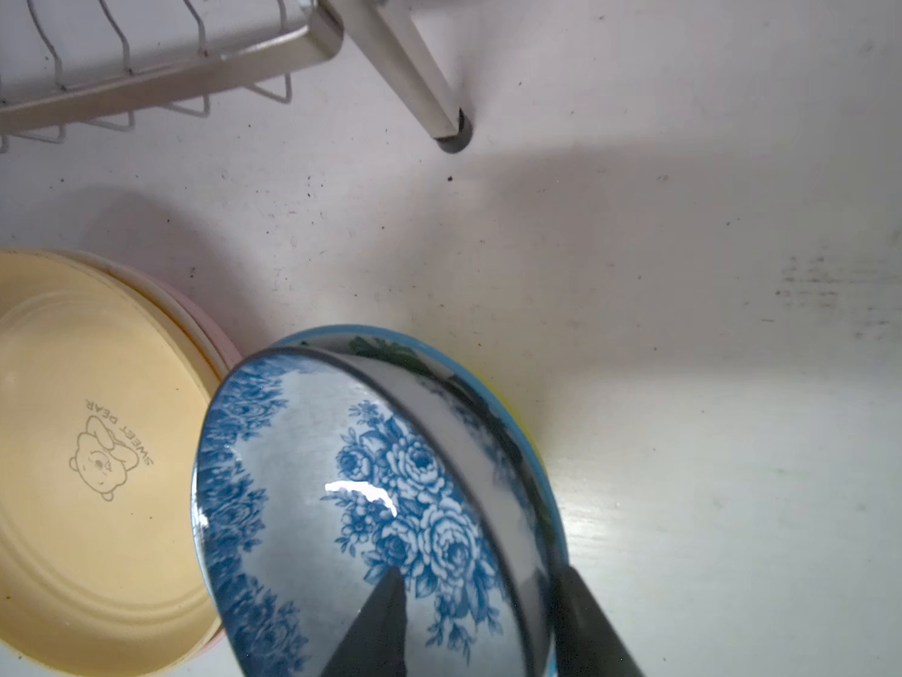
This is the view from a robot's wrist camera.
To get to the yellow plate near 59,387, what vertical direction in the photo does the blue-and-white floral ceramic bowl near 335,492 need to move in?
up
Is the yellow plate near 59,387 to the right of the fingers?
no
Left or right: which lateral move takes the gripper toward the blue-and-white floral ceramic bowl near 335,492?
left
